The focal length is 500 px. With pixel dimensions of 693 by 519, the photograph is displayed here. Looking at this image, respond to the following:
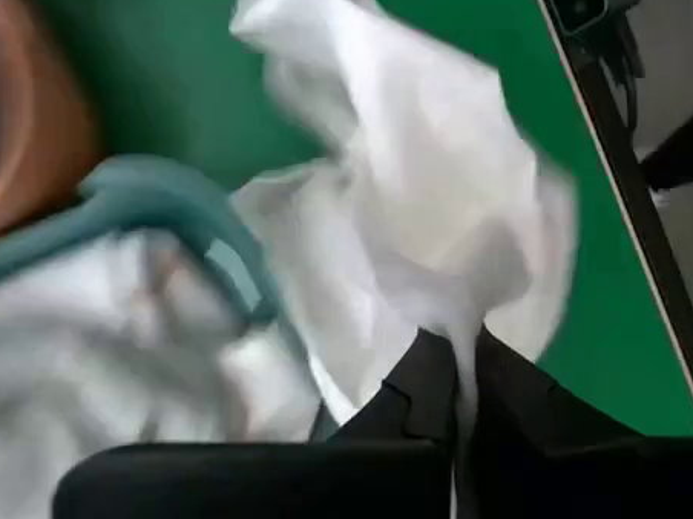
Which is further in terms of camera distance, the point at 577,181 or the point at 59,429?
the point at 577,181

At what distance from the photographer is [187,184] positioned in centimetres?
25.7

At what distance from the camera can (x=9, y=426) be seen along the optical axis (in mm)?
225

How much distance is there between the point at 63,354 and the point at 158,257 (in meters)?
0.06

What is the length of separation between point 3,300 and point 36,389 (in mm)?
50

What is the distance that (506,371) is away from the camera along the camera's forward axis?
0.08 meters

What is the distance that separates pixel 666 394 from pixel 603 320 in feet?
0.27

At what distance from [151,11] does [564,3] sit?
0.25 m

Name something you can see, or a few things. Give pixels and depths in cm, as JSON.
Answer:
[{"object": "white towel", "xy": [439, 308], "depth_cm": 10.3}]

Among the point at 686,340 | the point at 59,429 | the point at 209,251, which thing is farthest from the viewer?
the point at 686,340

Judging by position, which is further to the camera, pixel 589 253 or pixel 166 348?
pixel 589 253

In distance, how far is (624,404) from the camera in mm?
340

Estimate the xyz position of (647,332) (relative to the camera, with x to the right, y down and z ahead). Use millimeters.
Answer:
(220, 54, 338)

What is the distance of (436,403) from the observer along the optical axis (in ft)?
0.22

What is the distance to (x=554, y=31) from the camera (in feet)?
1.01

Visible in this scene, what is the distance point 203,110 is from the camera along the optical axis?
0.30 metres

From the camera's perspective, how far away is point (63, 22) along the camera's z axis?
28.9 cm

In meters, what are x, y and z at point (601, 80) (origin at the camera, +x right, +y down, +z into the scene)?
(0.170, -0.119, 0.311)
